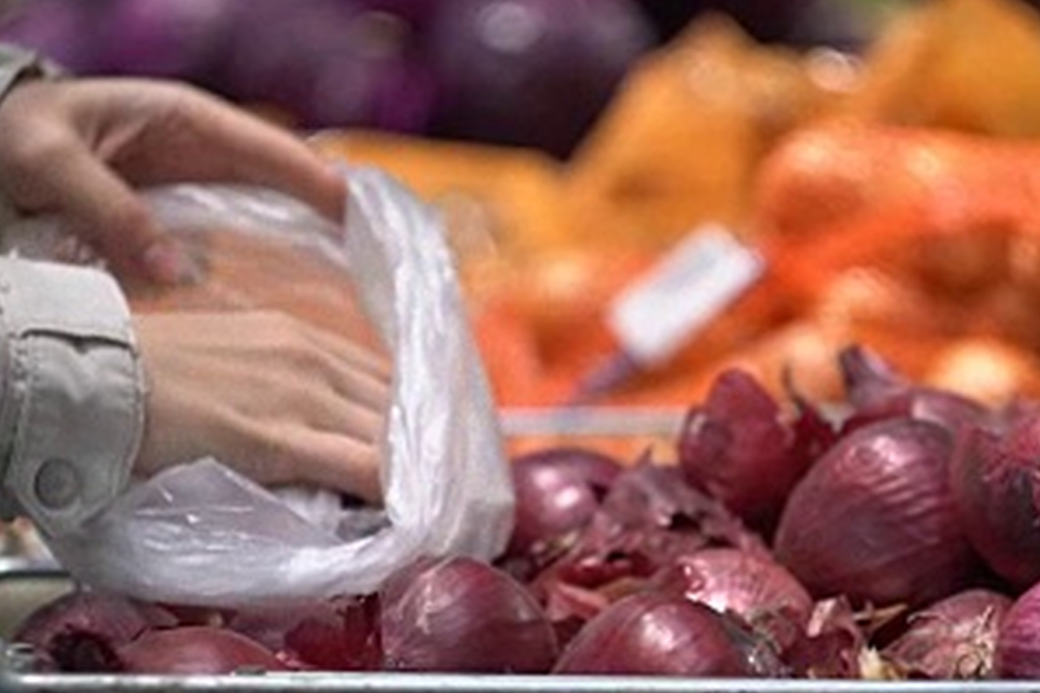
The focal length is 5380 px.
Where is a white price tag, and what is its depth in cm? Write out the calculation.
Pixel: (681, 295)
Endpoints: (621, 348), (744, 243)
Apparent size = sqrt((744 - 621)**2 + (348 - 243)**2) = 162 px
Real size ~ 9.0 cm
Depth = focal length * real size / apparent size = 5380 * 9.0 / 162 = 298.9 cm
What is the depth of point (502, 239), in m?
3.531
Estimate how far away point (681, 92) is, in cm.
358.8
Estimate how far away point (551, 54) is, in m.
3.965
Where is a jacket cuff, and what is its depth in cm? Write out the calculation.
Pixel: (61, 397)
Endpoints: (57, 533), (64, 267)
Apparent size = sqrt((64 - 57)**2 + (533 - 267)**2) = 266 px
Real size ~ 8.6 cm
Depth = focal length * real size / apparent size = 5380 * 8.6 / 266 = 173.9 cm
